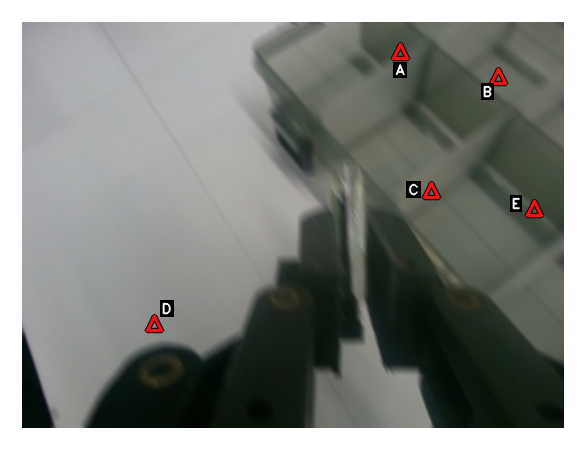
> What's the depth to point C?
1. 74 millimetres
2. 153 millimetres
2
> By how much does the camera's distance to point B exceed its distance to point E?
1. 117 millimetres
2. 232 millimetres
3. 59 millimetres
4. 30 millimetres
4
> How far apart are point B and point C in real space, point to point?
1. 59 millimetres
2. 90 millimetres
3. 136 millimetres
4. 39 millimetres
2
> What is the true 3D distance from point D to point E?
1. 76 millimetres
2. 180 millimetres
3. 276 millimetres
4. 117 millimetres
2
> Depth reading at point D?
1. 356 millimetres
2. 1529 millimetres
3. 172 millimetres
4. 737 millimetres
3
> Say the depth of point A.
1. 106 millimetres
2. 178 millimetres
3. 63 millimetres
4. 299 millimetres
2
